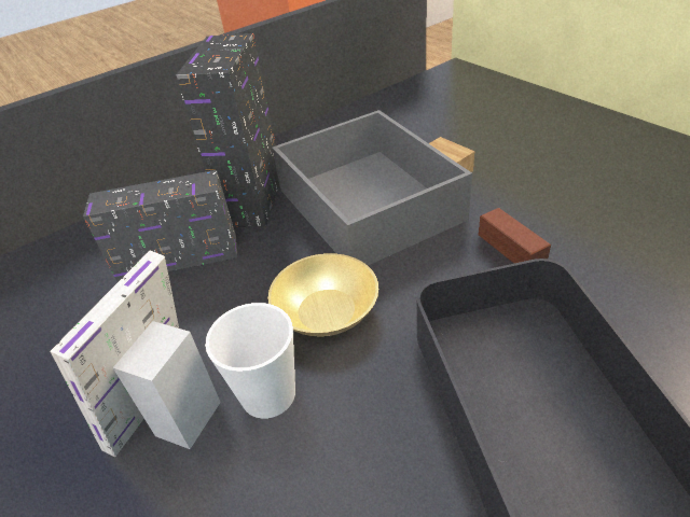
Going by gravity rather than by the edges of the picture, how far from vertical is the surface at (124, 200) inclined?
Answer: about 90°
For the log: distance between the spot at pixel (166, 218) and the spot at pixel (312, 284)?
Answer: about 0.193m
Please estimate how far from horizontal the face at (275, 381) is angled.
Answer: about 83°
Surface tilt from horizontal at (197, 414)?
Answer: about 90°
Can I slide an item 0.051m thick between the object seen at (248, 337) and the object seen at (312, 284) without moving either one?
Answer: nope
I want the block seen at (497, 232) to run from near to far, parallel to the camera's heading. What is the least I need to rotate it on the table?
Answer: about 24°
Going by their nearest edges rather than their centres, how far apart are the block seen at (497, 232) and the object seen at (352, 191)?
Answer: about 0.033m
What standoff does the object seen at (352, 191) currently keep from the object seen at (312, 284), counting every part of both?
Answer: about 0.009m
